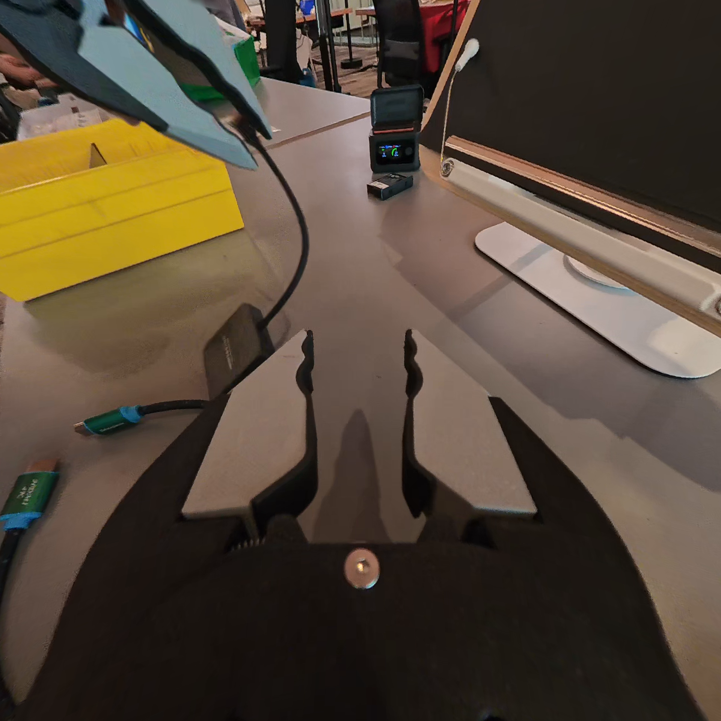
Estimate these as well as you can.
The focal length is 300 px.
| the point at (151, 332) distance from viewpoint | 29.0 cm |
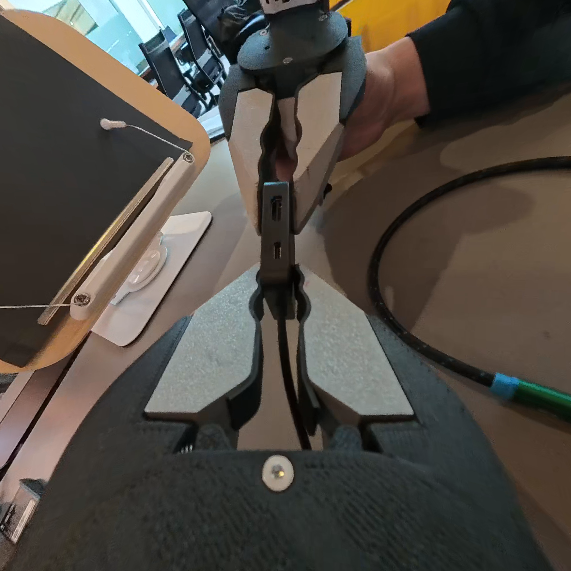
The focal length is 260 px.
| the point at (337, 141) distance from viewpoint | 14.4 cm |
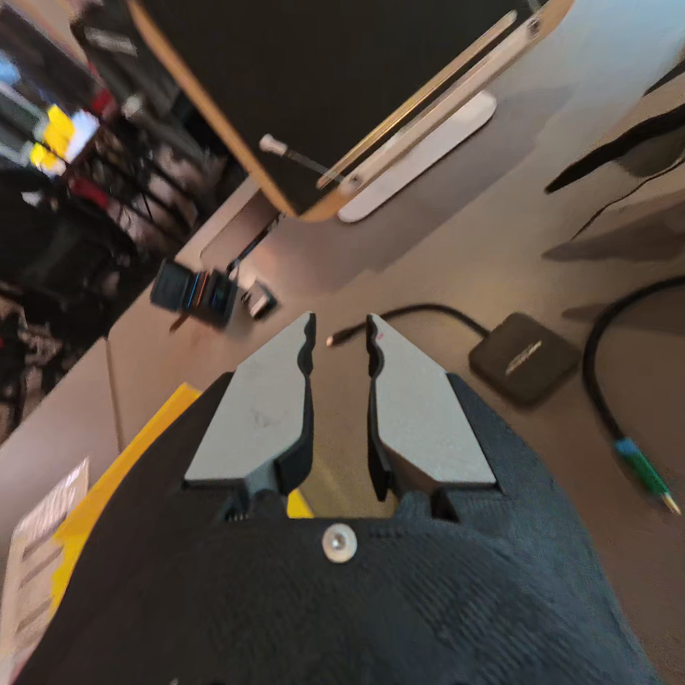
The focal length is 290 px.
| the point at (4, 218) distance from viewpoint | 137.5 cm |
